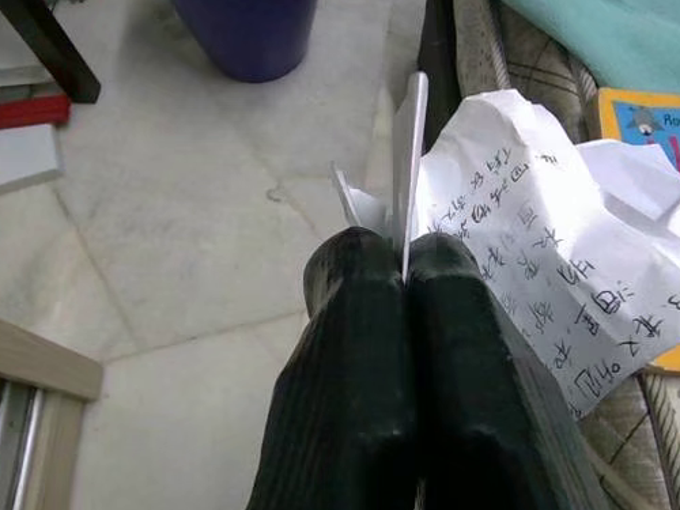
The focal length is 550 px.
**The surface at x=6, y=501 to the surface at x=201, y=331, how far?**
28.6cm

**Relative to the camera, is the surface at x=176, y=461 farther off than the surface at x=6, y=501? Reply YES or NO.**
YES

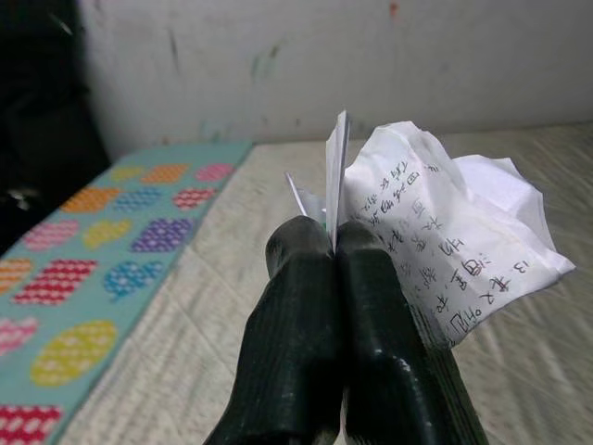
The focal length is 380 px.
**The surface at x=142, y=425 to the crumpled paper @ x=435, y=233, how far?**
54.9cm

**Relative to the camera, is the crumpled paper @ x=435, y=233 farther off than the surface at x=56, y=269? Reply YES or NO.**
NO

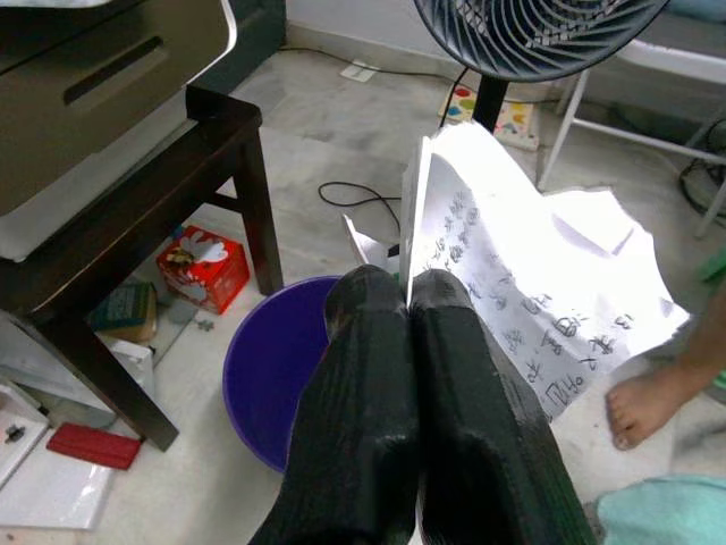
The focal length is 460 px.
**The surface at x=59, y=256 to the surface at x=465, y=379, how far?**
52.4cm

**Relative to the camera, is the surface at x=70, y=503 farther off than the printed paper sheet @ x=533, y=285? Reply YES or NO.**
YES

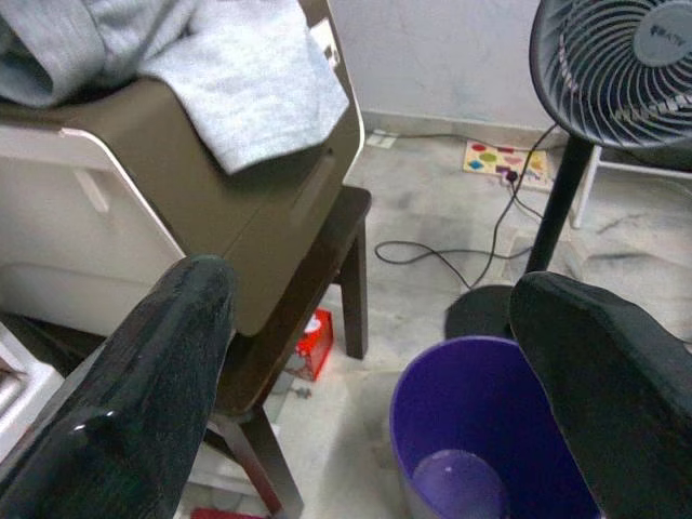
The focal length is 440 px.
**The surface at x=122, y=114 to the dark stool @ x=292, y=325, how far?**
31.0cm

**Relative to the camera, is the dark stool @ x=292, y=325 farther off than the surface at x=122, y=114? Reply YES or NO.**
YES

